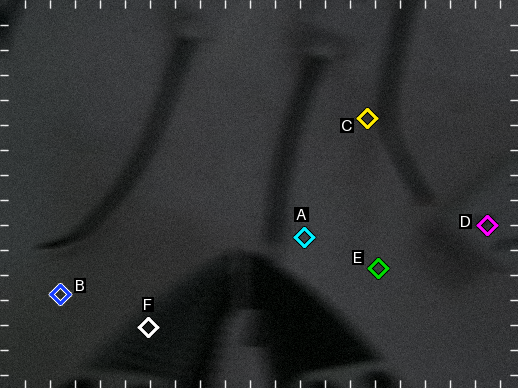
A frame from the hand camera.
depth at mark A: 16 cm.
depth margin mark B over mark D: 3 cm.
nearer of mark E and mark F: Mark F.
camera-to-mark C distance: 15 cm.
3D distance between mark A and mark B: 12 cm.
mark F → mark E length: 10 cm.
